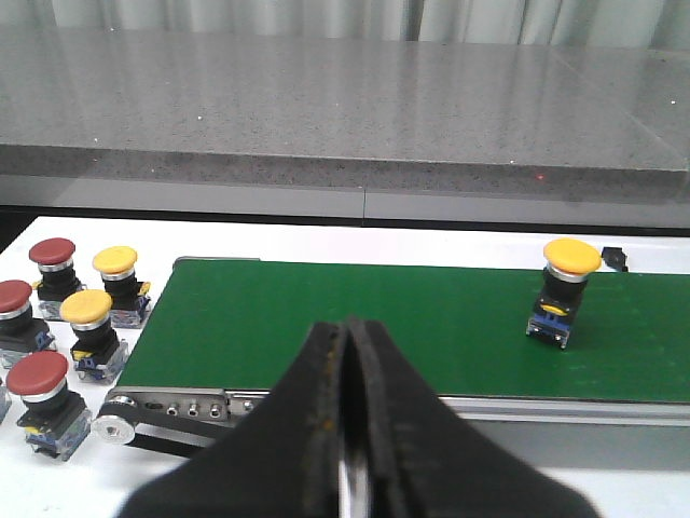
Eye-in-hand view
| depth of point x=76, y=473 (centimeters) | 38.0 |
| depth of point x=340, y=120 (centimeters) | 72.1 |
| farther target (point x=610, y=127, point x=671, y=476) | point x=610, y=127 |
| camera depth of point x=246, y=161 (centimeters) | 62.6 |
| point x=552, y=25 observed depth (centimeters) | 112.2 |
